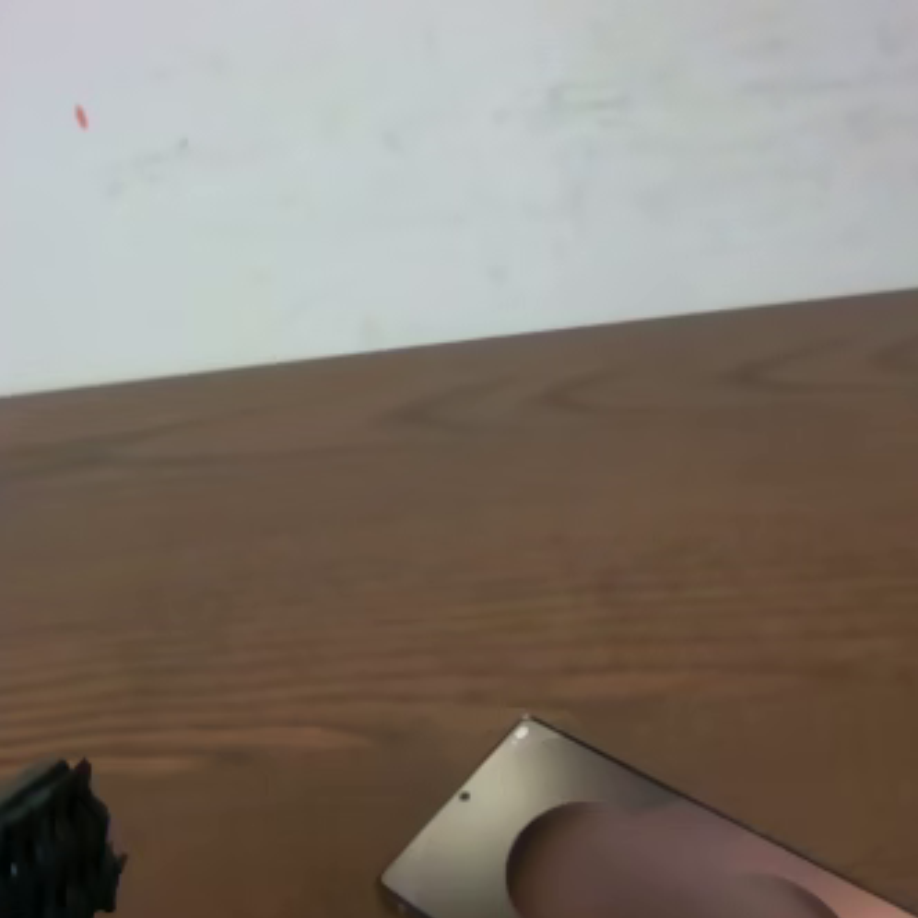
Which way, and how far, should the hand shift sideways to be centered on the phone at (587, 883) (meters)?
0.011m to the right
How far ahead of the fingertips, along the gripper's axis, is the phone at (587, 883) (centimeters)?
approximately 11.4cm
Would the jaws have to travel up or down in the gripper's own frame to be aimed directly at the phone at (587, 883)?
down
